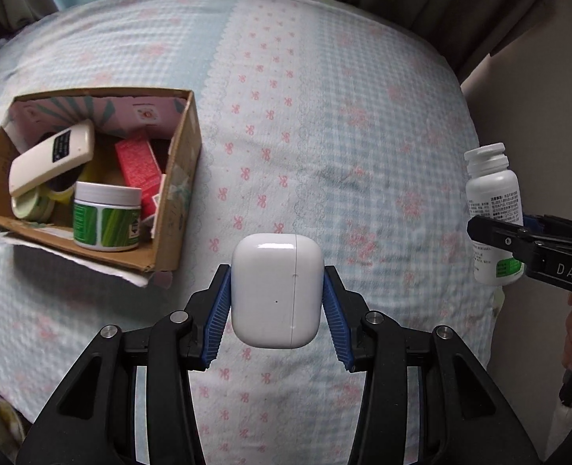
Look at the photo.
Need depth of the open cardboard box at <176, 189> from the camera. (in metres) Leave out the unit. 0.203
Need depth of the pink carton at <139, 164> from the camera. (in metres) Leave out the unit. 0.225
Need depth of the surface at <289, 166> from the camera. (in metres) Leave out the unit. 0.302
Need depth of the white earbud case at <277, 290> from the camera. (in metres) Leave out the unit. 0.105
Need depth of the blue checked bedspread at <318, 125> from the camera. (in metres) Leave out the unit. 0.321
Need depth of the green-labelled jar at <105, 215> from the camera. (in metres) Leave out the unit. 0.164
